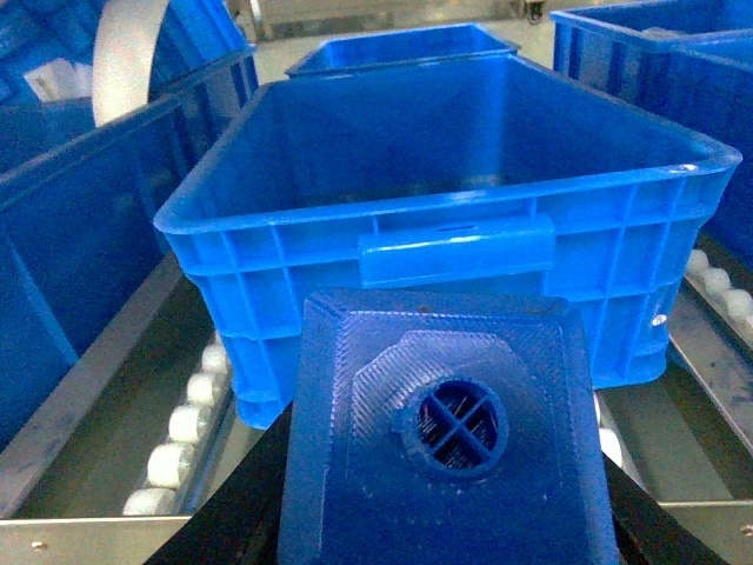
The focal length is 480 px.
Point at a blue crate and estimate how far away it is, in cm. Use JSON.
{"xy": [414, 185], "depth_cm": 67.1}
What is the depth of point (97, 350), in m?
0.406
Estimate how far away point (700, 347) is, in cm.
33.3
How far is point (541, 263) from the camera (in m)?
0.251
